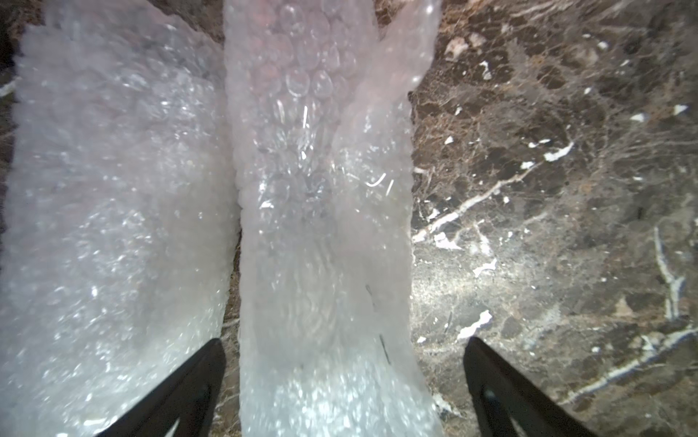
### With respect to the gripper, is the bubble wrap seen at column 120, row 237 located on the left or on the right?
Left.

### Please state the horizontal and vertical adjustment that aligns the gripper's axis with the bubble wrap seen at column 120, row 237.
Left: 0.090 m / up: 0.035 m.

